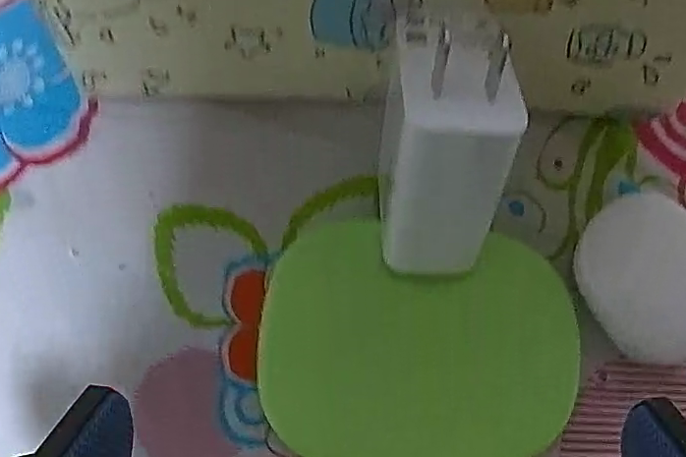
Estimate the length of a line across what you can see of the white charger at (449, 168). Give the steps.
True size ≈ 6.9 cm
Opposite edges: (437, 274), (467, 19)
Apparent size = sqrt((467 - 437)^2 + (274 - 19)^2) = 257 px
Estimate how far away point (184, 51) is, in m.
0.17
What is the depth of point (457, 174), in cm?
13.5
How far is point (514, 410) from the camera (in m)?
0.16
